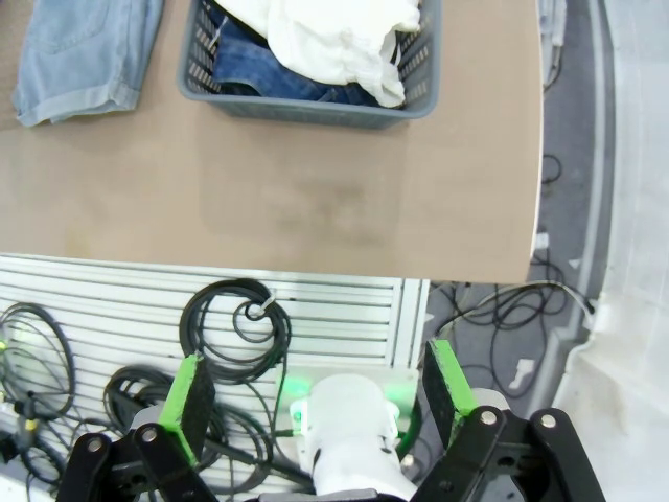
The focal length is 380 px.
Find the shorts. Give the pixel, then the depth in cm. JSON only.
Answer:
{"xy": [85, 53], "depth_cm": 35.3}

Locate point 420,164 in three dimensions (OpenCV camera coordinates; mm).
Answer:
(102, -111, 432)

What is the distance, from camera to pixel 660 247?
3.412 feet

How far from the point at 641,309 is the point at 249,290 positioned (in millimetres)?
1425

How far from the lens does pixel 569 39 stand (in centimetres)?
124.5

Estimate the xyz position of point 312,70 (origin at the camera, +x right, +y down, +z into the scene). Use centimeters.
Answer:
(-2.0, -17.5, 32.4)

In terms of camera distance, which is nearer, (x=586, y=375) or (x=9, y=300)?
(x=9, y=300)

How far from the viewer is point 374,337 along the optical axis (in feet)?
2.021

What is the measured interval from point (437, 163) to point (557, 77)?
4.386 feet

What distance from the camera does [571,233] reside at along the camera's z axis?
139.0 centimetres

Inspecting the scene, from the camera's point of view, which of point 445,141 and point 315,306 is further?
point 315,306

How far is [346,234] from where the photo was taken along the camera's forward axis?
0.441 metres

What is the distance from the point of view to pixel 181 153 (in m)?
0.412

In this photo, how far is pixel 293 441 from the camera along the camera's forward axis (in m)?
0.632

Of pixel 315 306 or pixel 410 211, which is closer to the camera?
pixel 410 211

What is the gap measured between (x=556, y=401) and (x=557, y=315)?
40.0 cm

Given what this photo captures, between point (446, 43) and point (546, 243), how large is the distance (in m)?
1.239

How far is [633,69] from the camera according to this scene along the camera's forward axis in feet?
3.603
